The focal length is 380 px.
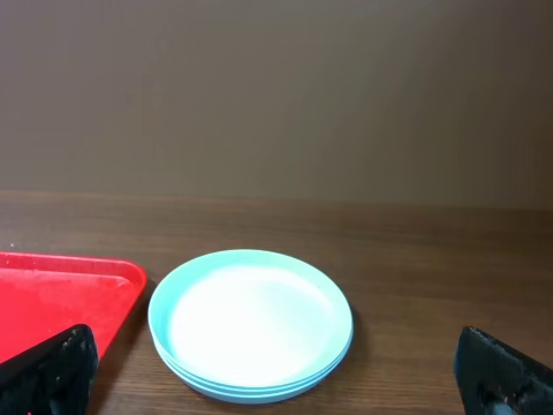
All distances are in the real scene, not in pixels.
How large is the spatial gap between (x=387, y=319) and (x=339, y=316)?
0.059 meters

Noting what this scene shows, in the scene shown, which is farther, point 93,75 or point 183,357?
point 93,75

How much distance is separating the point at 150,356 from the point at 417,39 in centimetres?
51.8

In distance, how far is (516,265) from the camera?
472mm

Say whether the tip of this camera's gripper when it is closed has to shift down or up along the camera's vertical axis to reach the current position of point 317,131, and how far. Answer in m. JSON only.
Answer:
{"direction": "up", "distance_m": 0.152}

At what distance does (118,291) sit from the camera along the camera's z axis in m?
0.395

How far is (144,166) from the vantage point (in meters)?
0.614

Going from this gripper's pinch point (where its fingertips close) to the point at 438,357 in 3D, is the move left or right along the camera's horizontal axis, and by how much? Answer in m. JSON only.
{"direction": "right", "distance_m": 0.144}

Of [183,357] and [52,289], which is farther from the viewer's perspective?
[52,289]

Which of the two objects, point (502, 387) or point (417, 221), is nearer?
point (502, 387)

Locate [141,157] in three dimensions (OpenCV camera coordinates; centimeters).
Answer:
(-22.1, -8.2, 60.7)

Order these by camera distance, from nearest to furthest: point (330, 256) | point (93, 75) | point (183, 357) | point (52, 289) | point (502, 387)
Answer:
1. point (502, 387)
2. point (183, 357)
3. point (52, 289)
4. point (330, 256)
5. point (93, 75)

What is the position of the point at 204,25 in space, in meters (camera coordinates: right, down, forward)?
(-0.101, -0.255, 0.521)

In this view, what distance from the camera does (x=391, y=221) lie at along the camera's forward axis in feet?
1.874

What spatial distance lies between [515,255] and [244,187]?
1.327 feet

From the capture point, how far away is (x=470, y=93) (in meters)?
0.552

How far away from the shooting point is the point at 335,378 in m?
0.307

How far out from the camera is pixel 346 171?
1.997 ft

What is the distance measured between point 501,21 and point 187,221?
523 millimetres

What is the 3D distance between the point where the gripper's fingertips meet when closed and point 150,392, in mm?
243

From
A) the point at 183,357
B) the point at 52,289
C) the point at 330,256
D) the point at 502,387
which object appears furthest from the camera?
the point at 330,256

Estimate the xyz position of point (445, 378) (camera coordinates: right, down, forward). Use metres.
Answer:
(0.140, 0.142, 0.310)

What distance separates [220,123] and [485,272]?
0.420m

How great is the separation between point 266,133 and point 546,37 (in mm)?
417

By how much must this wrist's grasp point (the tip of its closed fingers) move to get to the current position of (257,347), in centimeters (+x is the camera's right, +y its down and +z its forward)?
(-1.6, 8.8, 23.3)

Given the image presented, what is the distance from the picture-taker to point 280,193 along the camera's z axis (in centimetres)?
62.8

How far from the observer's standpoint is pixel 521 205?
2.058ft
